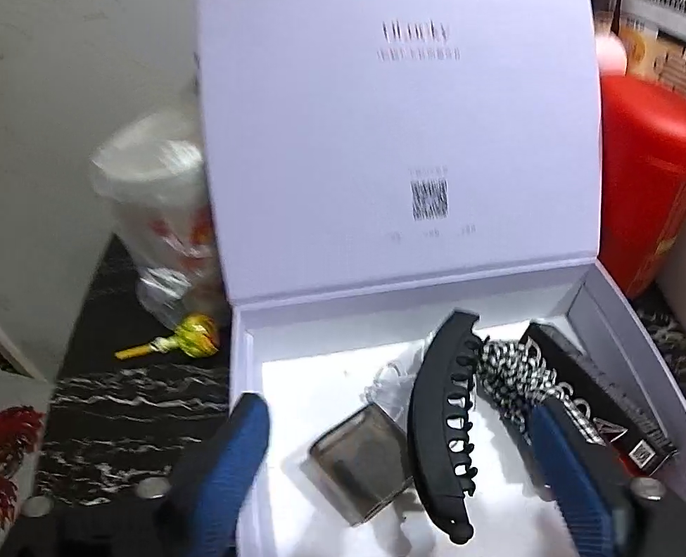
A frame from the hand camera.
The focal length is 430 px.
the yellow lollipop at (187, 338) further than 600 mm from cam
No

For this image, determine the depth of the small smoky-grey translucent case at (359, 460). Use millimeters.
188

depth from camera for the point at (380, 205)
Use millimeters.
221

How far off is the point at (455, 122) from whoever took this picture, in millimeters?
209

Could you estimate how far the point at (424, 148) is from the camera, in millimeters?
213

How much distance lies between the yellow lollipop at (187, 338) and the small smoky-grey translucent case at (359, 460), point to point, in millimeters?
141

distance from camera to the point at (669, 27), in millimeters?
224

